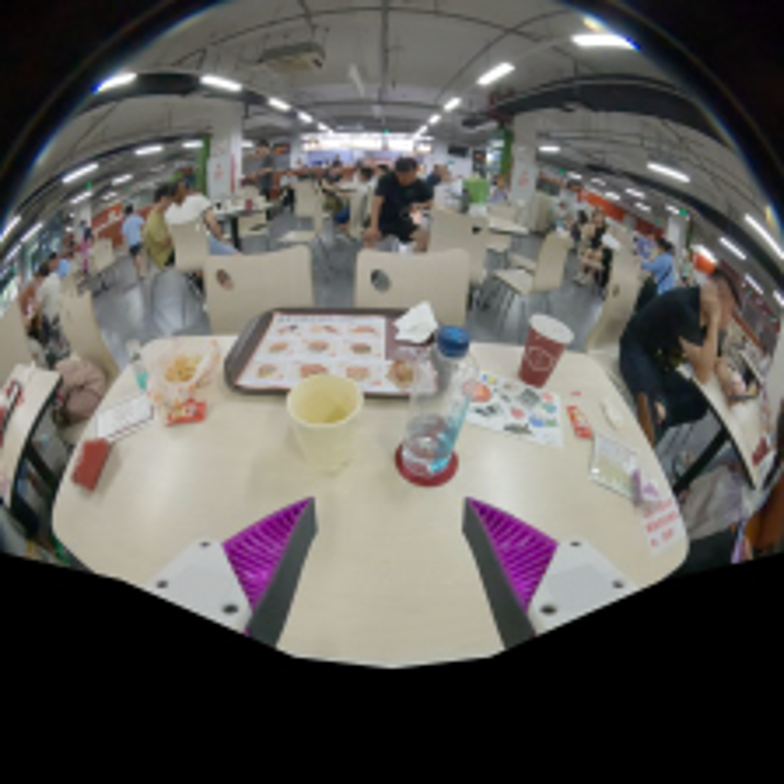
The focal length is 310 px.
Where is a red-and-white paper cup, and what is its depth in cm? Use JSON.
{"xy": [547, 337], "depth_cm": 49.3}
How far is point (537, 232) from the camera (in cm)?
567.1
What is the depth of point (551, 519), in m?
0.36
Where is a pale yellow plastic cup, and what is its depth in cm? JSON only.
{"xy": [323, 411], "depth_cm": 41.4}
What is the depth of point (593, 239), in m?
3.47
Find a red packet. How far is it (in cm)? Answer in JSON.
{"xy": [582, 425], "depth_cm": 49.6}
